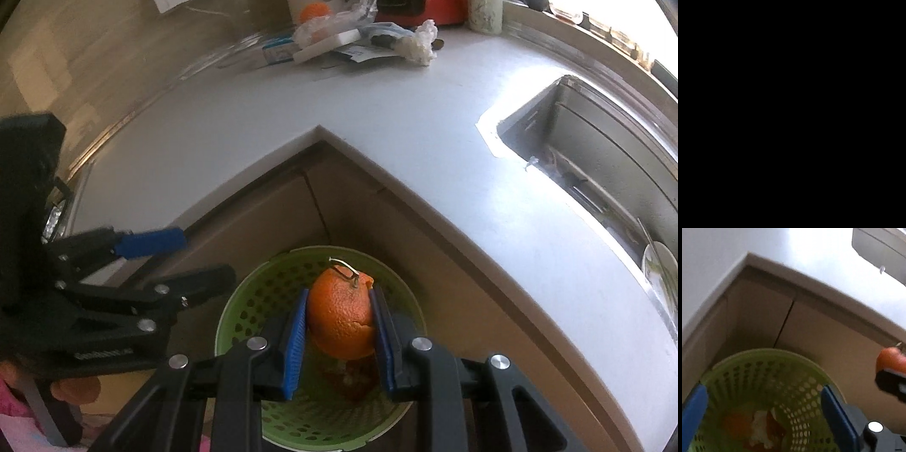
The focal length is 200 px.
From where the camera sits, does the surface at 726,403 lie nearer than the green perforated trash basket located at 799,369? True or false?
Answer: False
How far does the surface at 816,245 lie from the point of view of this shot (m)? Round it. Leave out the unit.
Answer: 0.25
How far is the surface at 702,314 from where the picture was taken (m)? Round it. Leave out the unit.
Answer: 0.16
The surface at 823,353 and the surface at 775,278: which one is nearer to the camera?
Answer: surface at 775,278
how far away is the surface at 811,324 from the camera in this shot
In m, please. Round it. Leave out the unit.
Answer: 0.28
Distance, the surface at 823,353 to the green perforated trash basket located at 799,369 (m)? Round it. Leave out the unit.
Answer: 0.05
